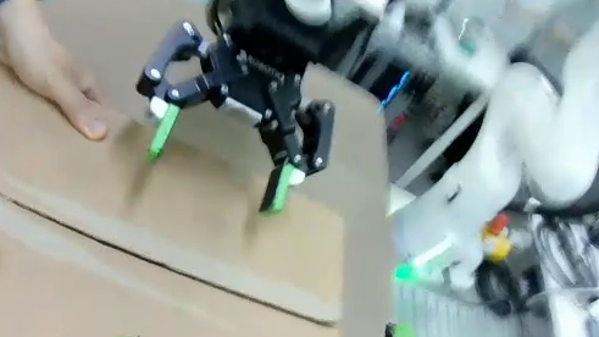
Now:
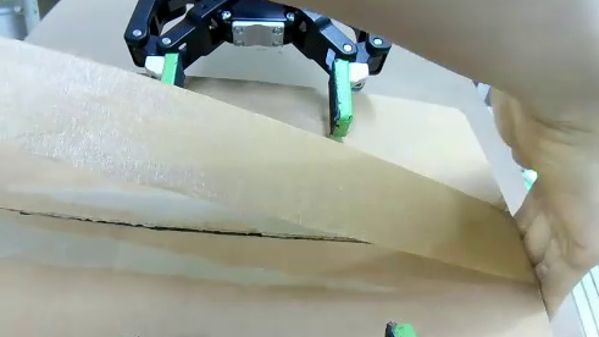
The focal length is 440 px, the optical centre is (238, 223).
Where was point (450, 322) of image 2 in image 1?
out of view
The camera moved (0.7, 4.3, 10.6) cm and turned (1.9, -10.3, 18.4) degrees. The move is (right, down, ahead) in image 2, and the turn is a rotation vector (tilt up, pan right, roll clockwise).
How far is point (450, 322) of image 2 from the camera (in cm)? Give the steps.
Match in image 1: out of view, so can't triangulate
Depth ≈ 17.2 cm
